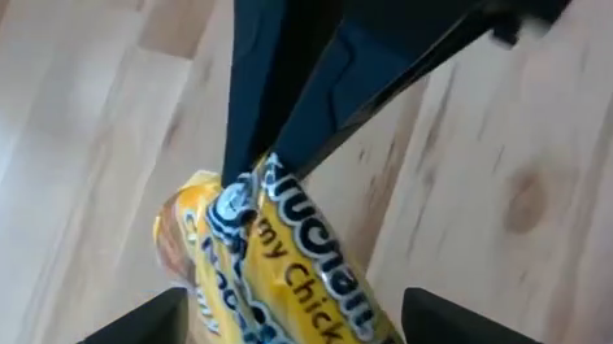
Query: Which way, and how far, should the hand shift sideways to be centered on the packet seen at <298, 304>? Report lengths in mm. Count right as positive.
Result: -2
